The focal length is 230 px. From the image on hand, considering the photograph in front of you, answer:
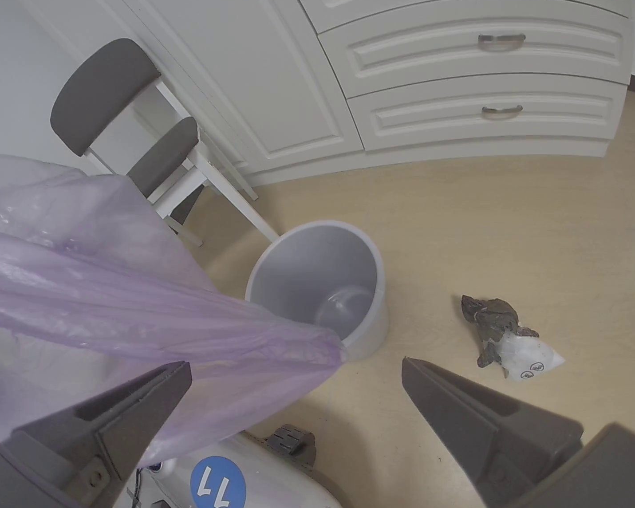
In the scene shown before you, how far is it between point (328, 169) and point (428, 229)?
0.42 m

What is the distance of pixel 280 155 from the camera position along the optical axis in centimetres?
78.0

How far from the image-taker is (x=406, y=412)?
0.39 m

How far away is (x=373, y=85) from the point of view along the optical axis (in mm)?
494

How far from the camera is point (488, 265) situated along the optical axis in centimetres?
45.7

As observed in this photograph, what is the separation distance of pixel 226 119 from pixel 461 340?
2.927 ft

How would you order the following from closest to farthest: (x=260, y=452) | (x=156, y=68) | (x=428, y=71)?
(x=260, y=452), (x=428, y=71), (x=156, y=68)

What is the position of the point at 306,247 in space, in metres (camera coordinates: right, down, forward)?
(-0.020, -0.013, 0.434)

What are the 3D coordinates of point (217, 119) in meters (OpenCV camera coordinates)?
(-0.332, -0.463, 0.667)

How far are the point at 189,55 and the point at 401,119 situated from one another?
0.62 metres

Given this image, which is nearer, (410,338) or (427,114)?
(410,338)

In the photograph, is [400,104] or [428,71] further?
[400,104]

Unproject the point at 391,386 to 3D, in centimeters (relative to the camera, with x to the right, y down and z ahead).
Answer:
(15.5, 26.6, 42.4)

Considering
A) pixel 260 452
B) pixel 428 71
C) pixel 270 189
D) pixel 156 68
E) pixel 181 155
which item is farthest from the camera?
pixel 270 189

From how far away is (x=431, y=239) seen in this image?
0.55 meters

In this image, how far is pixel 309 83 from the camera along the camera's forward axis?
52.0cm

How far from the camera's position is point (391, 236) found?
59.9cm

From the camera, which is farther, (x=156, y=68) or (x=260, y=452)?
(x=156, y=68)

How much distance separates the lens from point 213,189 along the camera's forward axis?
46.37 inches

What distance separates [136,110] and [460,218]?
1.17m

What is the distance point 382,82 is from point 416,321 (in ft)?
1.85

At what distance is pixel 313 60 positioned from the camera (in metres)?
0.46

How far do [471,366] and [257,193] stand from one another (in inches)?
37.07
